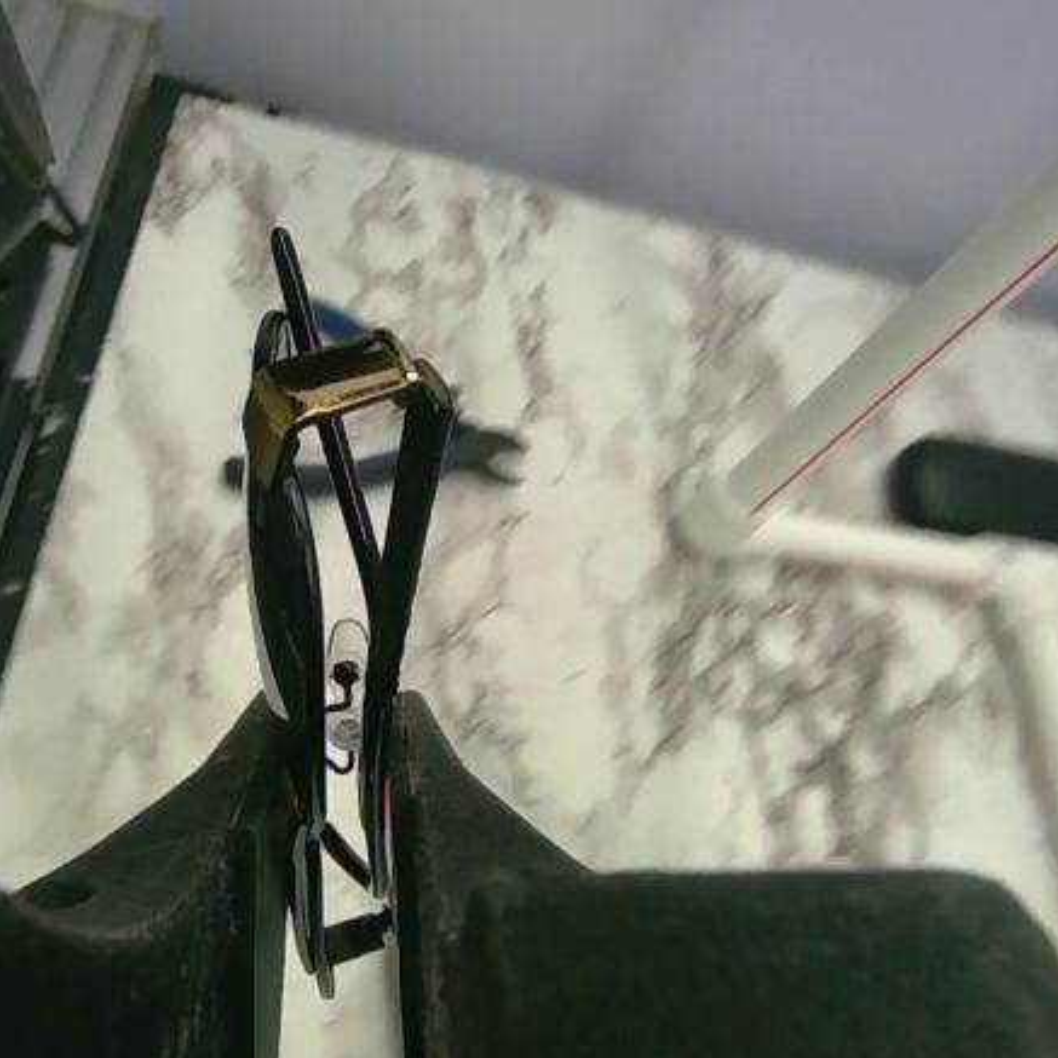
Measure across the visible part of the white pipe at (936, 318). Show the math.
Actual size ~ 2.3 cm
Endpoints: (913, 294), (956, 340)
Size in the image = sqrt((956 - 913)**2 + (340 - 294)**2) = 63 px
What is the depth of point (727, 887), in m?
0.033
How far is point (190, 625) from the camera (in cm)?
41.4
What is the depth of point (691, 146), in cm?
61.6
